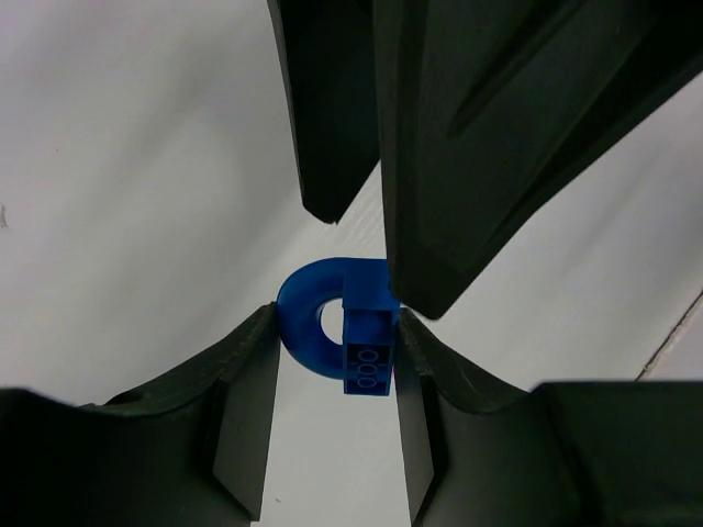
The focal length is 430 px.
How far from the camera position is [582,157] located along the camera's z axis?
0.248ft

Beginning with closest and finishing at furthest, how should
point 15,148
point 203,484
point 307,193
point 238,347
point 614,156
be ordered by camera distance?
point 203,484
point 238,347
point 307,193
point 15,148
point 614,156

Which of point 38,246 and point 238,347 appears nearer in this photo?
point 238,347

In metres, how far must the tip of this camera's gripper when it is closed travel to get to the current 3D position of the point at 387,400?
0.202

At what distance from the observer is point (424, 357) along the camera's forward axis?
0.097 m

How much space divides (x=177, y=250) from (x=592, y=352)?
0.351m

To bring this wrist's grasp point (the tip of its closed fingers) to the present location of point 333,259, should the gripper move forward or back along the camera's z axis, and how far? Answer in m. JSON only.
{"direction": "back", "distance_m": 0.019}

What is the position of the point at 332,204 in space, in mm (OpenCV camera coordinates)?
(-8, -20, 147)

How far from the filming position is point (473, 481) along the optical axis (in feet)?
0.194

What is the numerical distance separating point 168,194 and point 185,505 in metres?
0.236

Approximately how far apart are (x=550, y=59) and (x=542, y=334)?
33.1cm

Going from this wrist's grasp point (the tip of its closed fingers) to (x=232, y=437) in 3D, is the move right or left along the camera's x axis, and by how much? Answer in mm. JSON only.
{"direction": "left", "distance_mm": 19}

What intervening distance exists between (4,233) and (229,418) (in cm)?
24.8

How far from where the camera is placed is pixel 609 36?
6.9cm

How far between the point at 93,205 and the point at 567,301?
0.361 metres

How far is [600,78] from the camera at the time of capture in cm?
7.2

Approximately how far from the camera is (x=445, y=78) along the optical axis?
6.6 cm

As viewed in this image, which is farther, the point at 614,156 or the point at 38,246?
the point at 614,156

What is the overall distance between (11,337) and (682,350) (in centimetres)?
53.6

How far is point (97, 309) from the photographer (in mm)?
268

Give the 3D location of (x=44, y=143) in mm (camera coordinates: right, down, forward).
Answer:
(-182, -71, 250)

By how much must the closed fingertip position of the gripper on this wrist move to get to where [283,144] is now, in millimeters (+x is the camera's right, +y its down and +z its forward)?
(-41, -98, 137)

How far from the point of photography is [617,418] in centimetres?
3.2

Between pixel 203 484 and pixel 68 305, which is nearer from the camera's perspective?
pixel 203 484

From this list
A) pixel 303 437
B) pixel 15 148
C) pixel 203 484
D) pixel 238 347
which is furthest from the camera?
pixel 303 437

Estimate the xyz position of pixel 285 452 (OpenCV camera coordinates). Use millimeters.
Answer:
(-52, 138, 313)

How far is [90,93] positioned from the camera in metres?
0.253
